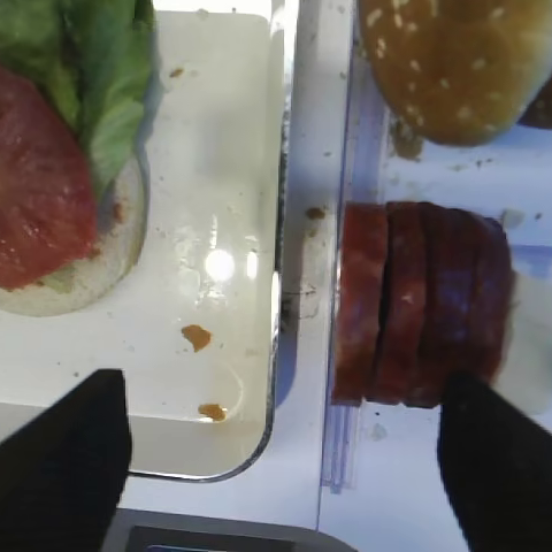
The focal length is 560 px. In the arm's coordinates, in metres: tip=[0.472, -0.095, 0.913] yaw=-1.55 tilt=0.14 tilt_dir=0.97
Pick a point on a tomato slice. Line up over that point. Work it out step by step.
Tomato slice: at (4, 201)
Spot straight below the gripper: (313, 270)
Gap right in the picture ≈ -0.096 m
Gap up in the picture ≈ 0.030 m
Picture right, in the arm's axes = (cos(yaw), sin(yaw)) = (cos(-1.55), sin(-1.55)) = (0.021, -1.000)
Picture up, in the arm's axes = (-sin(yaw), cos(yaw)) = (1.000, 0.021)
Move = gap right · picture right + gap up · picture up = -0.096 · (0.021, -1.000) + 0.030 · (1.000, 0.021) = (0.028, 0.097) m
Target = tip + move = (0.472, -0.095) + (0.028, 0.097) = (0.500, 0.002) m
Distance to move = √(0.028² + 0.097²) = 0.101 m
Already lined up (within 0.02 m)? 0.101 ≥ 0.02, so no
